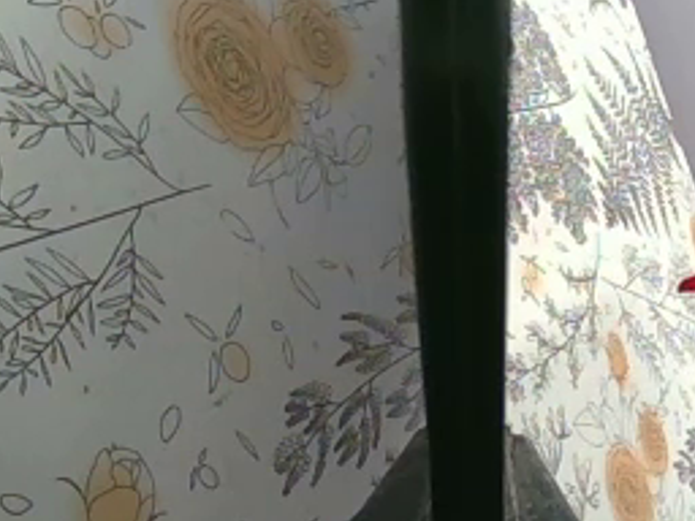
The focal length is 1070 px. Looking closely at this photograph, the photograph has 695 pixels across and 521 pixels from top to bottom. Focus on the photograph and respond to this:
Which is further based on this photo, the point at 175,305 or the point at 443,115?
the point at 175,305

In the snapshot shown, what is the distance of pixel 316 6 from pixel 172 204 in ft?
0.32

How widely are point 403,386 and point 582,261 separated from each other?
15.3 cm

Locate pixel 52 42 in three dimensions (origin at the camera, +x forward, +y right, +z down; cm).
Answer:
(22.4, -5.8, -4.3)

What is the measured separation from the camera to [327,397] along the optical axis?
0.848ft

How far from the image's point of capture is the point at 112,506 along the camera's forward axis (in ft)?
0.65

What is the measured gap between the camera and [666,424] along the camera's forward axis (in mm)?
436

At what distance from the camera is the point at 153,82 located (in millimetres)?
245

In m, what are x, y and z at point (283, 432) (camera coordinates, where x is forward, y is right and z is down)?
(0.242, -0.014, 0.039)

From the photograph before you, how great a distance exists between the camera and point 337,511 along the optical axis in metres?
0.25

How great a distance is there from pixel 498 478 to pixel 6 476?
0.13m

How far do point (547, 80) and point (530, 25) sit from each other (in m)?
0.02

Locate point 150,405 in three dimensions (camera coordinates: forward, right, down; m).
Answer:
(0.214, -0.038, 0.029)

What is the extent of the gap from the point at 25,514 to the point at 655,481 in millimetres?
290

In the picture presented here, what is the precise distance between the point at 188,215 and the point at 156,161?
1.3cm

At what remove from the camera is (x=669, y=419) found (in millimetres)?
441

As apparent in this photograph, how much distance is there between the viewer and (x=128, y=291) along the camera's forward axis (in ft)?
0.72

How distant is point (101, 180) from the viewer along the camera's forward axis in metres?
0.22

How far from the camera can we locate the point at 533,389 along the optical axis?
348 millimetres
